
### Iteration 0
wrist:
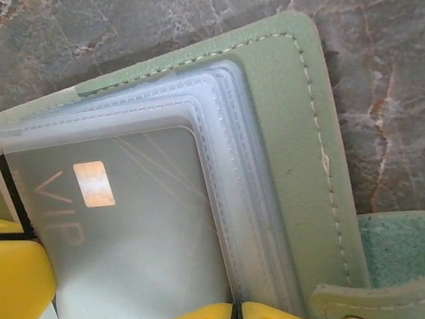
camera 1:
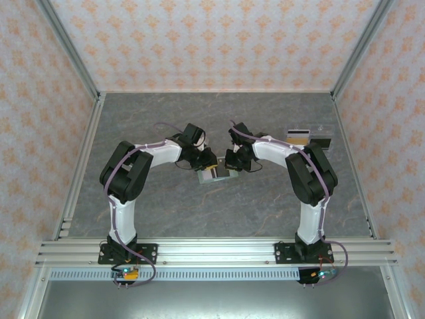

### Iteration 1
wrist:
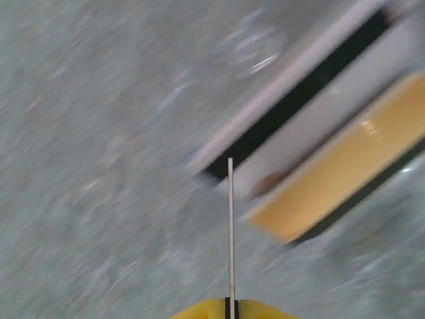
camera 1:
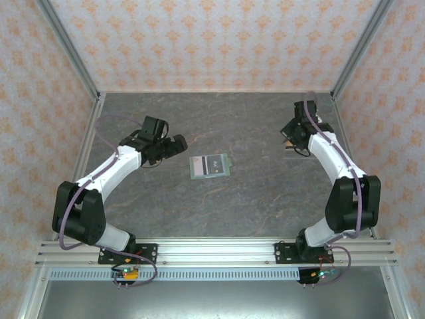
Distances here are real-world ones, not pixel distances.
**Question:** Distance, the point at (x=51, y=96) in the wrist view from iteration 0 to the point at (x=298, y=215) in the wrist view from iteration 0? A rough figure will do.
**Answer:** Looks like 67 millimeters.

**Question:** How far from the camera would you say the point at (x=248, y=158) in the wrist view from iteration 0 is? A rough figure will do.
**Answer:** That's 79 millimeters.

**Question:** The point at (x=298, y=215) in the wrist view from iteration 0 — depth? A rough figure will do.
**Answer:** Its depth is about 79 millimeters.

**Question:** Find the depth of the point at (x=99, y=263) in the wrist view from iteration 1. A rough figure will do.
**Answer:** Roughly 276 millimeters from the viewpoint.

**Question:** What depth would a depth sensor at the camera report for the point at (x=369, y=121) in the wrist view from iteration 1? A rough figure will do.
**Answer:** Estimated at 147 millimeters.

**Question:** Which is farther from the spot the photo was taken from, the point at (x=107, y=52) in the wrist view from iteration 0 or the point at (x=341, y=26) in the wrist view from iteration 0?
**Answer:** The point at (x=107, y=52) in the wrist view from iteration 0 is farther.

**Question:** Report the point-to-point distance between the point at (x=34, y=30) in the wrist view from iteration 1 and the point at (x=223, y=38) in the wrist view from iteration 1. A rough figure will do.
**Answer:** Somewhere around 164 millimeters.

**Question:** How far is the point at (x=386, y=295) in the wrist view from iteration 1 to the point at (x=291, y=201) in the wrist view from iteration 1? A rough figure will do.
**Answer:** Best guess: 90 millimeters.

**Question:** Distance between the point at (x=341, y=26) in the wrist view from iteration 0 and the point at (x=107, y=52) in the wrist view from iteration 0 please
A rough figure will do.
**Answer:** 53 millimeters or so.

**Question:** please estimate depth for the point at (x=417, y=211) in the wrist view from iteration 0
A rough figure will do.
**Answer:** The camera is 73 millimeters from the point at (x=417, y=211) in the wrist view from iteration 0.

